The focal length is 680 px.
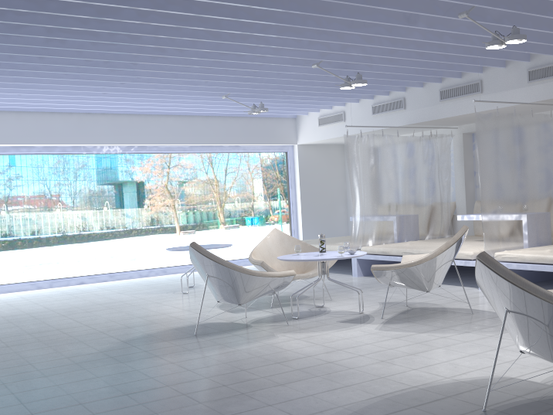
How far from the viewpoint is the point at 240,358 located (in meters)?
4.62

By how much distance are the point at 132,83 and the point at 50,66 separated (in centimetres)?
103

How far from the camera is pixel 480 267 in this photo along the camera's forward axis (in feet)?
10.5

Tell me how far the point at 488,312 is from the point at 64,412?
3.58m

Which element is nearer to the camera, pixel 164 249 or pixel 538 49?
pixel 538 49

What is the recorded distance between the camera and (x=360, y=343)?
4.85m

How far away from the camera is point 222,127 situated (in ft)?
36.4

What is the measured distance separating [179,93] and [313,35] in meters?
3.15

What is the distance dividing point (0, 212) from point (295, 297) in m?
5.91

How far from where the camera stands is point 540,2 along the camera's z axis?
5.55 m

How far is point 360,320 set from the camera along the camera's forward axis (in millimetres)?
5765

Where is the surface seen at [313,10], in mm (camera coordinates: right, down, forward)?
(288, -1498, 5244)

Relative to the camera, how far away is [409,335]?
5027 millimetres

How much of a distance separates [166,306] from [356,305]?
2083mm

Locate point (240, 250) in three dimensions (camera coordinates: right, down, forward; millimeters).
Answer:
(-685, 819, 13223)

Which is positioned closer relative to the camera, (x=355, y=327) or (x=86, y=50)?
(x=355, y=327)

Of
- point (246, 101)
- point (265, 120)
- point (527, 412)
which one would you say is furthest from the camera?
point (265, 120)

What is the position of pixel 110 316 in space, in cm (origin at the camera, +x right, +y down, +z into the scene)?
(-164, 108, 687)

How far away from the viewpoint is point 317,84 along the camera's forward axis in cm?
864

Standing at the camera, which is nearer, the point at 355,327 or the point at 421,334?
the point at 421,334

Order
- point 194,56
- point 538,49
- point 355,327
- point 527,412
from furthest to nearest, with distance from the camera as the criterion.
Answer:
point 538,49, point 194,56, point 355,327, point 527,412

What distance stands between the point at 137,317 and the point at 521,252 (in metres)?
3.85

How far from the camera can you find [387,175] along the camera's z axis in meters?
9.23
